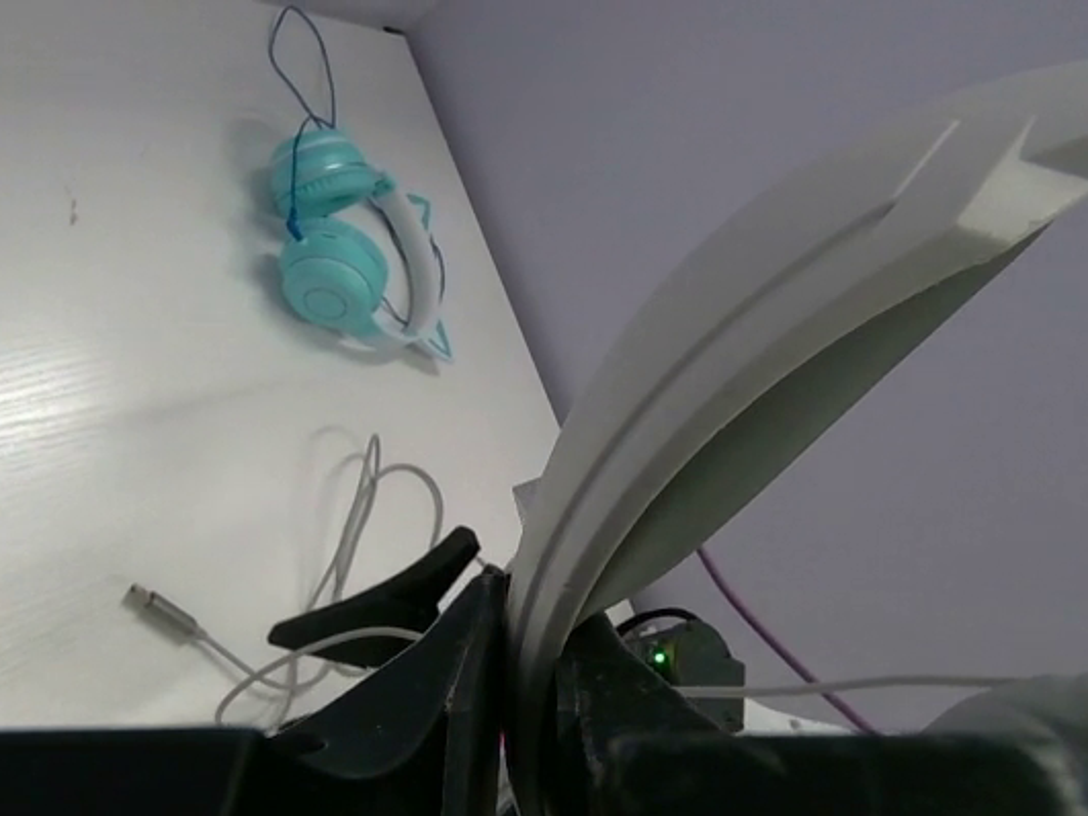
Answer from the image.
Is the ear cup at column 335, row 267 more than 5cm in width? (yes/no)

Yes.

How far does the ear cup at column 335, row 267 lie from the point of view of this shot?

~61.0cm.

